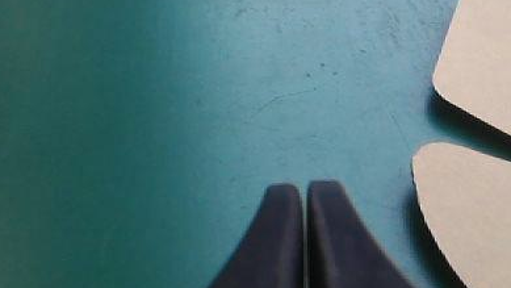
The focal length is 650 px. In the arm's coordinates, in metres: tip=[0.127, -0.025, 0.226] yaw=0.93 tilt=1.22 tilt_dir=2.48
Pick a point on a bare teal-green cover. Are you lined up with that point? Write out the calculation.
Bare teal-green cover: pixel (80, 66)
Spot straight below the gripper: below the picture
Error right in the picture ~ -0.127 m
Error up in the picture ~ 0.239 m
Picture right, in the arm's axes = (cos(yaw), sin(yaw)) = (cos(0.93), sin(0.93)) = (0.598, 0.802)
Picture up, in the arm's axes = (-sin(yaw), cos(yaw)) = (-0.802, 0.598)
Move = error right * picture right + error up * picture up = -0.127 * (0.598, 0.802) + 0.239 * (-0.802, 0.598) = (-0.268, 0.041) m
Target = tip + move = (0.127, -0.025) + (-0.268, 0.041) = (-0.141, 0.016) m
Length of the move = sqrt((-0.268)**2 + 0.041**2) = 0.271 m
Lined up (within 0.02 m)? 0.271 >= 0.02, so no
